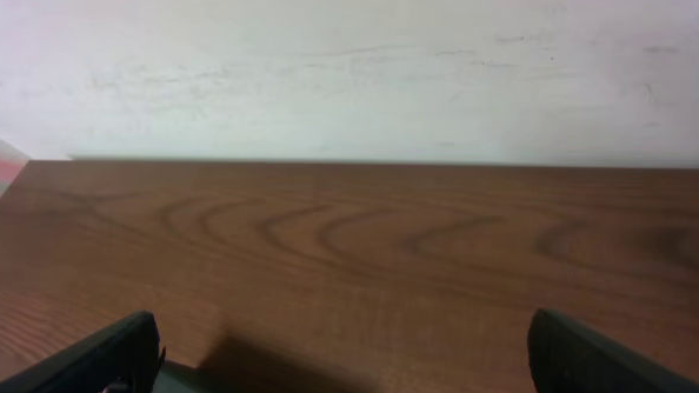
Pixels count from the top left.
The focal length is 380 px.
The camera sees the surface at (74, 225) at a depth of 66.0 cm.
The estimated depth of the white wall at (341, 71) from the camera is 40.9 cm.
The camera is separated from the surface at (30, 107) by 72.4 cm.
